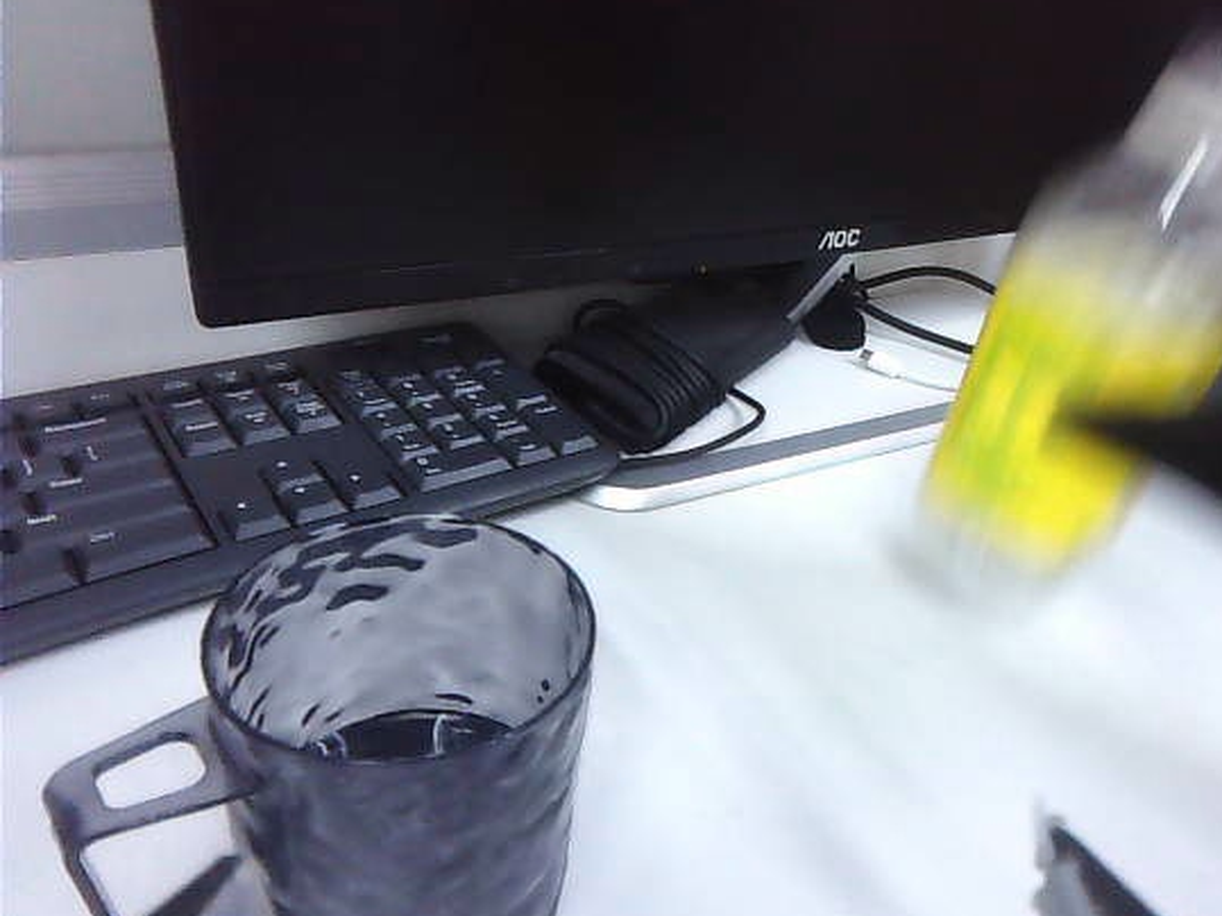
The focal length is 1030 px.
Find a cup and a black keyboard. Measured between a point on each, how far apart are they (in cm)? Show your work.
Cup: at (386, 731), depth ≈ 27.3 cm
Black keyboard: at (153, 484), depth ≈ 35.5 cm
Difference in the image plane ≈ 12.6 cm
Depth difference = 35.5 − 27.3 = 8.2 cm
Straight-line distance = √(difference in the image plane² + depth difference²) = √(12.6² + 8.2²) = 15.0 cm
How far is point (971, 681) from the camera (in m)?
0.371
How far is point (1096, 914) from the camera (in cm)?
8.9
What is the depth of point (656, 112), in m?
0.395
